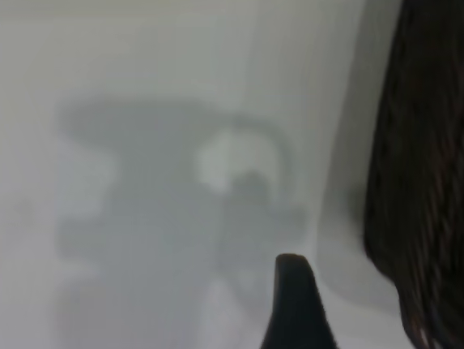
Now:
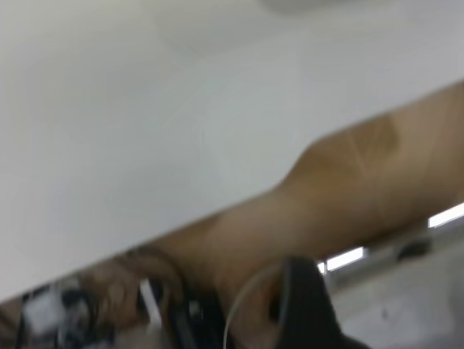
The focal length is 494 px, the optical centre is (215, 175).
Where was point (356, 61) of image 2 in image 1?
out of view
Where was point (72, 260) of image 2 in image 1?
out of view
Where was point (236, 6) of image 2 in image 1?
[339, 308]
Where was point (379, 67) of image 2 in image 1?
out of view
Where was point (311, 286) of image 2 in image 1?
on the gripper
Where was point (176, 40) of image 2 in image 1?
[254, 330]
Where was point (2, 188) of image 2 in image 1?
out of view
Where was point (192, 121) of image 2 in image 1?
out of view
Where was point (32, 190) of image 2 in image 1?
out of view
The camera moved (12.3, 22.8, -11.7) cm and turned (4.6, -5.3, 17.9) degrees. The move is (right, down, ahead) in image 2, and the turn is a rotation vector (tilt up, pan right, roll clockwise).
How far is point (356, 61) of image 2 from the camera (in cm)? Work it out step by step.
Match in image 1: out of view, so can't triangulate
Depth: about 43.6 cm
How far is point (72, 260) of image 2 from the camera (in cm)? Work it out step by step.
Match in image 1: out of view, so can't triangulate
Depth: about 42.2 cm
